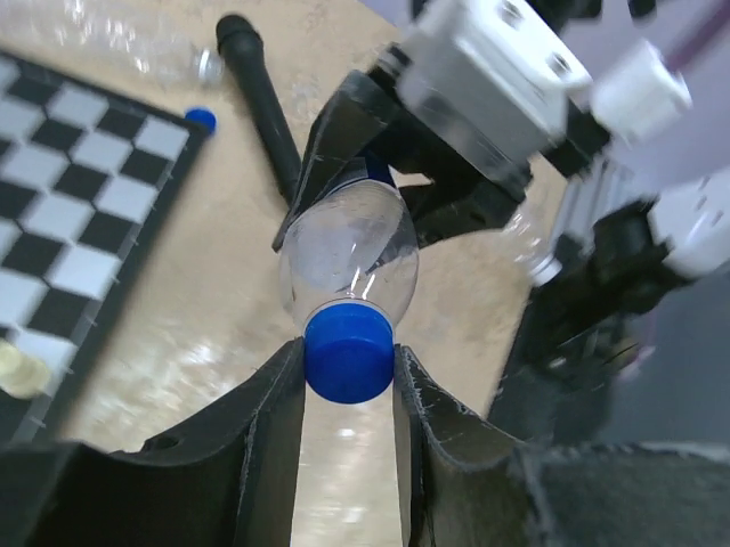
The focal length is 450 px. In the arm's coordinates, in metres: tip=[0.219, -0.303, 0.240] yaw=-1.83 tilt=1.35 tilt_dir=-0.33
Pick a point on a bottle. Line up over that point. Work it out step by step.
Bottle: pixel (348, 267)
Spot straight below the gripper: (347, 350)
Offset right in the image: about 0.000 m
Offset up in the image: about 0.033 m
Image right, in the arm's axes = (cos(yaw), sin(yaw)) = (cos(-1.83), sin(-1.83)) = (-0.256, -0.967)
Image up, in the arm's axes = (-sin(yaw), cos(yaw)) = (0.967, -0.256)
Move = offset right * image right + offset up * image up = 0.000 * (-0.256, -0.967) + 0.033 * (0.967, -0.256) = (0.032, -0.008) m
Goal = tip + move = (0.219, -0.303) + (0.032, -0.008) = (0.251, -0.311) m
Distance to move = sqrt(0.032^2 + (-0.008)^2) = 0.033 m
Lined up before the move (within 0.02 m)? 0.033 >= 0.02, so no
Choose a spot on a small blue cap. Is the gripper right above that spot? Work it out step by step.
Small blue cap: pixel (199, 114)
Spot straight below the gripper: (347, 350)
Offset right in the image: about -0.099 m
Offset up in the image: about 0.296 m
Image right, in the arm's axes = (cos(yaw), sin(yaw)) = (cos(-1.83), sin(-1.83)) = (-0.256, -0.967)
Image up, in the arm's axes = (-sin(yaw), cos(yaw)) = (0.967, -0.256)
Move = offset right * image right + offset up * image up = -0.099 * (-0.256, -0.967) + 0.296 * (0.967, -0.256) = (0.312, 0.020) m
Goal = tip + move = (0.219, -0.303) + (0.312, 0.020) = (0.531, -0.283) m
Distance to move = sqrt(0.312^2 + 0.020^2) = 0.313 m
Lined up (within 0.02 m)? 0.313 >= 0.02, so no
